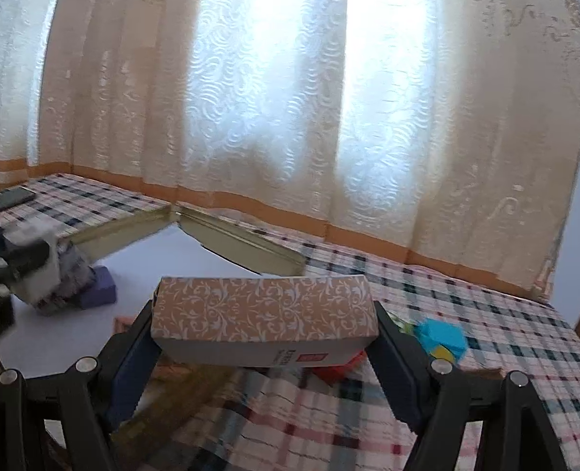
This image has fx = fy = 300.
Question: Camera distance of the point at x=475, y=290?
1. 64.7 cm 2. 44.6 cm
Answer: 2.

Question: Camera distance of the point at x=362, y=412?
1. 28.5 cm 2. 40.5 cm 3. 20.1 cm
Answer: 3.

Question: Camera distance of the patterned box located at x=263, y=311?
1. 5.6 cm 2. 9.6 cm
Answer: 2.

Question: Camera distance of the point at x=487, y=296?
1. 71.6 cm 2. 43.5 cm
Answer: 2.

